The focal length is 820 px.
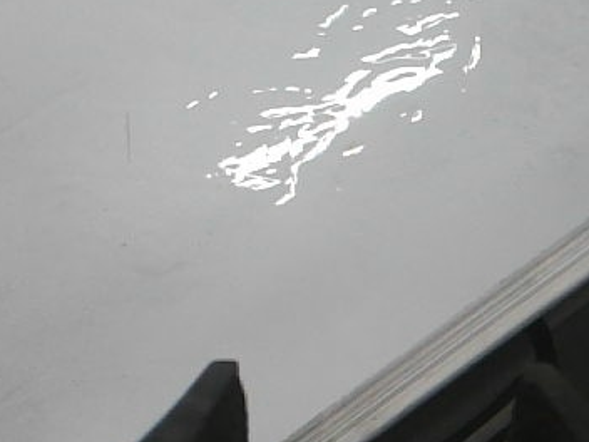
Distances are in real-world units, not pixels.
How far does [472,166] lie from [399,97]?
0.132 ft

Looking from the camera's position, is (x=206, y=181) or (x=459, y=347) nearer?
(x=206, y=181)

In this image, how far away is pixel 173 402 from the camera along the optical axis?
307mm

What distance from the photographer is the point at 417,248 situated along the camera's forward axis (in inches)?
12.47

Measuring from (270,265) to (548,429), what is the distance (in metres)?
0.219

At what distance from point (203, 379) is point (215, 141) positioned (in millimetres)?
200

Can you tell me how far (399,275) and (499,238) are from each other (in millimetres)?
44

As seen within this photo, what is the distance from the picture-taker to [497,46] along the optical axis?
31.3cm

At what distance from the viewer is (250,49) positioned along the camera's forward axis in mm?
297

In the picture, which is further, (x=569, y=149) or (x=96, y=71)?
(x=569, y=149)

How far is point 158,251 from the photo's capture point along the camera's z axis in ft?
0.979

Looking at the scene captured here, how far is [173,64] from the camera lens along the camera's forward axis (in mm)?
293

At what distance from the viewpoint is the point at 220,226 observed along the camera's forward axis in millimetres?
302

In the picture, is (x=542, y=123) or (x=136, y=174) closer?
(x=136, y=174)

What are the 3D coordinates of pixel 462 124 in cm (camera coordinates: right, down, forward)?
(6.5, -3.7, 31.4)

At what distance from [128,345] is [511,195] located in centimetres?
15.5

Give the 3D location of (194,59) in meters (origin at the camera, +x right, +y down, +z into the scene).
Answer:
(-0.035, -0.057, 0.294)

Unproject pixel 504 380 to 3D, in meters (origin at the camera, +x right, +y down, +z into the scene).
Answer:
(0.114, 0.087, 0.444)

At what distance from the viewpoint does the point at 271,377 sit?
12.30 inches

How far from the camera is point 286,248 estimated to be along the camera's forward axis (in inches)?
12.11

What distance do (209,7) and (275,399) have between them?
14.5 cm
